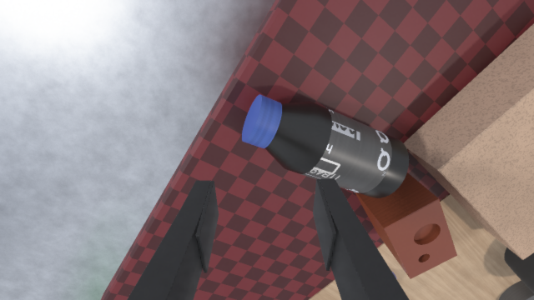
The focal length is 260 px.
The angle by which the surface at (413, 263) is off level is 0°.
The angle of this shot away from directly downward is 28°.
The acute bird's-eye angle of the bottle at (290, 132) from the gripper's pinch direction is 25°.
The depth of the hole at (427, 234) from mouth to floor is 0.005 m.
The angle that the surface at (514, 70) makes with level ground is 90°.
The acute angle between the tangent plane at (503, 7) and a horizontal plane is 0°.
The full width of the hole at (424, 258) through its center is 0.009 m.
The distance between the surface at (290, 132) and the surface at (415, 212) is 0.106 m.
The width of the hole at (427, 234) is 0.020 m.
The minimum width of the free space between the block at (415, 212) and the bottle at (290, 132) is 0.011 m.
